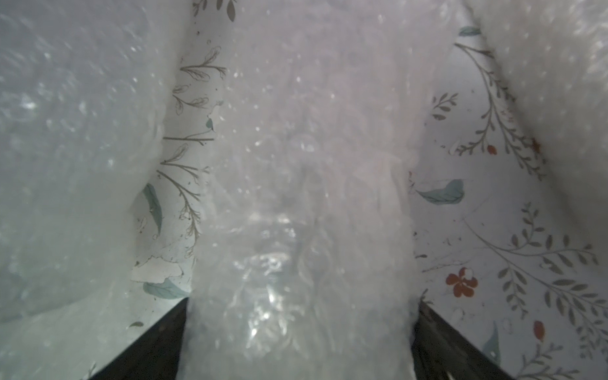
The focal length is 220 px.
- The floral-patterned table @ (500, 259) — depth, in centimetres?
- About 13.3 centimetres from the camera.
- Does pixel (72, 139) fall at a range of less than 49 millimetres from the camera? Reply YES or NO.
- NO
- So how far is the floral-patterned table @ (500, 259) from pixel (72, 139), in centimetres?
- Roughly 21.6 centimetres in a straight line.
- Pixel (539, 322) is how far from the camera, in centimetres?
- Somewhere near 13.0 centimetres.
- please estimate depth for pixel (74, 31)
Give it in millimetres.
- Its depth is about 74 millimetres.
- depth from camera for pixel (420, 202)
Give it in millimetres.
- Roughly 136 millimetres from the viewpoint.
